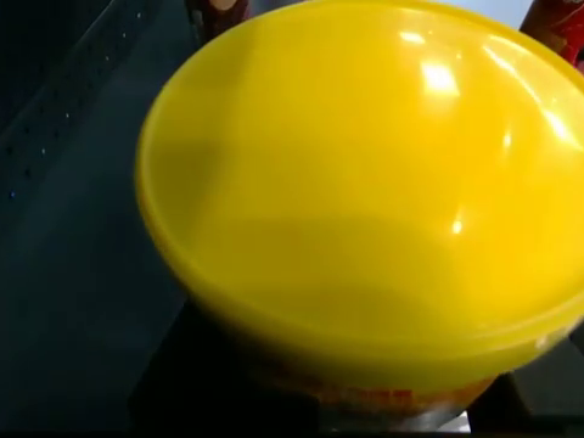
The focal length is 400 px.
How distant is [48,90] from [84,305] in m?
0.214

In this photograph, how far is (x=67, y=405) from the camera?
0.809 feet

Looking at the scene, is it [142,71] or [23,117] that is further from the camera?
[142,71]

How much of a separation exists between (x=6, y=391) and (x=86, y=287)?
7.4 cm

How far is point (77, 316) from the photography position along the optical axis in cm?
28.1

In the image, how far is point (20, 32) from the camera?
0.350 metres

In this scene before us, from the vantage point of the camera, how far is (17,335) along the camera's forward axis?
27.5 cm

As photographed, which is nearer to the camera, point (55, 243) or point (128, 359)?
point (128, 359)

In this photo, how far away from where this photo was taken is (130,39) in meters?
0.493

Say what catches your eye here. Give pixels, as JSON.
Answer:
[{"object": "yellow lid", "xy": [393, 183]}]

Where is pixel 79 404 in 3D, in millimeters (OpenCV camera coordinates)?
(-126, 111, 246)

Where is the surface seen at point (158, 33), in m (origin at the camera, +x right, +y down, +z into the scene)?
(-0.165, -0.231, 0.519)

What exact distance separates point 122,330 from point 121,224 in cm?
9.3

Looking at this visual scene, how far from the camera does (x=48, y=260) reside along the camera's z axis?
31.2 cm

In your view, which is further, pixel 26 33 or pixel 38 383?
pixel 26 33

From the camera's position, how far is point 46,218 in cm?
33.9

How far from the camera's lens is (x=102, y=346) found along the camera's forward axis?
0.268m

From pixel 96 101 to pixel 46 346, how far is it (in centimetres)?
27.0
